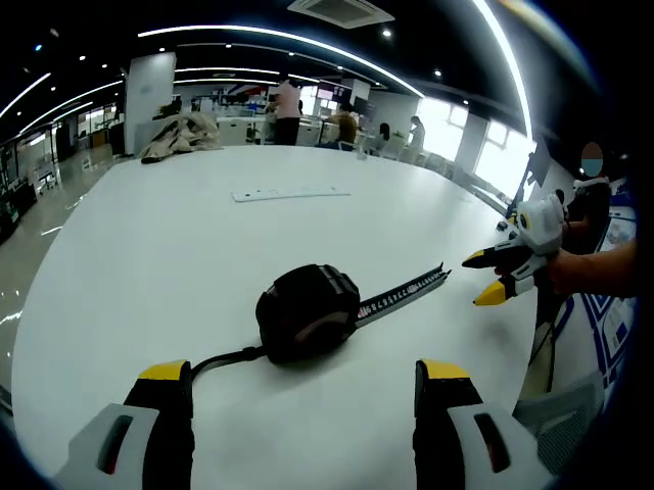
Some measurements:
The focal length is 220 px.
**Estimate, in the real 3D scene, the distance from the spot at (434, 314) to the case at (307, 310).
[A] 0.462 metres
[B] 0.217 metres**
[B] 0.217 metres

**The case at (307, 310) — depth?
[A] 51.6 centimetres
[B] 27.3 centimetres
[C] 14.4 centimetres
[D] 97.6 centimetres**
[C] 14.4 centimetres

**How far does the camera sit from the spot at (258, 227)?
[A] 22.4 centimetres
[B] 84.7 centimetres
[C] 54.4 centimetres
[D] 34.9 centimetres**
[D] 34.9 centimetres

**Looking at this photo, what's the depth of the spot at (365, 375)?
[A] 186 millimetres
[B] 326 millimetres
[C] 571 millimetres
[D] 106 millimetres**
[A] 186 millimetres

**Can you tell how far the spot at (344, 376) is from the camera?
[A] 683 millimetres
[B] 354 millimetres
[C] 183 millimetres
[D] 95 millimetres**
[C] 183 millimetres

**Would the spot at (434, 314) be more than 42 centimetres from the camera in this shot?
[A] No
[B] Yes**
[A] No

